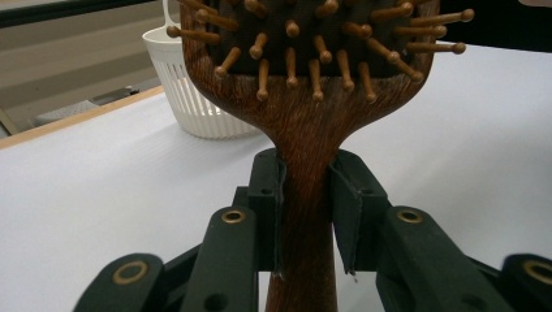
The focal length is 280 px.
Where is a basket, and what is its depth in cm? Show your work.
Pixel: (203, 120)
Edge pixels: (151, 32), (225, 138)
Size in pixels = √((225 − 151)² + (138 − 32)²) = 129 px
Real size ≈ 13.2 cm
Depth = focal length × real size / size in pixels = 280 × 13.2 / 129 = 28.7 cm
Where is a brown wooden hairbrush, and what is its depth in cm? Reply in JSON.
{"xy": [309, 66], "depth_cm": 8.3}
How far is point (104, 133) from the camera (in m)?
0.340
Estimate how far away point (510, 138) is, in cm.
25.1
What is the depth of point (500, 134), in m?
0.256
